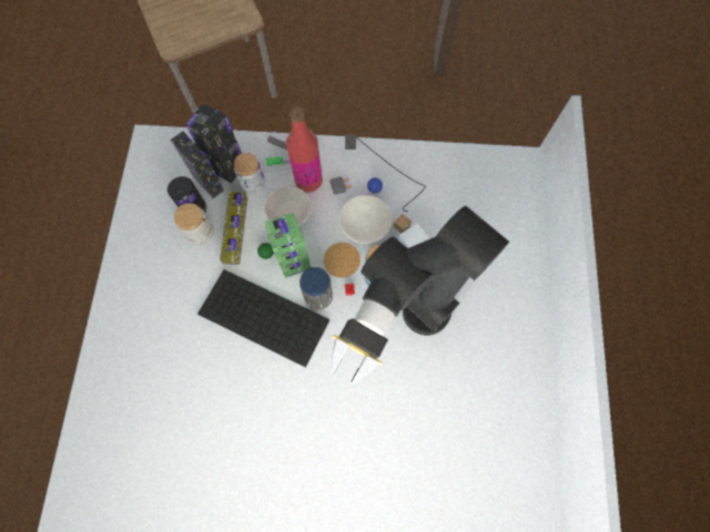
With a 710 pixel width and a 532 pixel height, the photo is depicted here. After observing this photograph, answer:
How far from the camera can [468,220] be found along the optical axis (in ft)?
2.826

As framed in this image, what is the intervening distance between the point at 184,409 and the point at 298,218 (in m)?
0.545

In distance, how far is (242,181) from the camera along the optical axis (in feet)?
4.293

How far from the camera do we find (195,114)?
119.0 centimetres

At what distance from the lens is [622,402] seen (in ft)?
6.711

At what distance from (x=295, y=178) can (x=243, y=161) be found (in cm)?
13.9

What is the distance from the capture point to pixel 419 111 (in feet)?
8.177

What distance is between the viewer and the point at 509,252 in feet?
4.319

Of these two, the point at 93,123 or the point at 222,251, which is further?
the point at 93,123

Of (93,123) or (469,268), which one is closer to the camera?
(469,268)

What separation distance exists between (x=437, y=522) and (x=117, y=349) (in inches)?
33.32

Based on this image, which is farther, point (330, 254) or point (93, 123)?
point (93, 123)

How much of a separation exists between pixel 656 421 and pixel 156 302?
6.304 ft

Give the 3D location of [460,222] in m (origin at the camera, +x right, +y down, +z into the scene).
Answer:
(0.179, -0.074, 0.860)

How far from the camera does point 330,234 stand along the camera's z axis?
1333mm

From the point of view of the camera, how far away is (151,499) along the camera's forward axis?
112.8cm

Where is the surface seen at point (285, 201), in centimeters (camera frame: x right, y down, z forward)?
(-18.5, -17.3, 135.7)
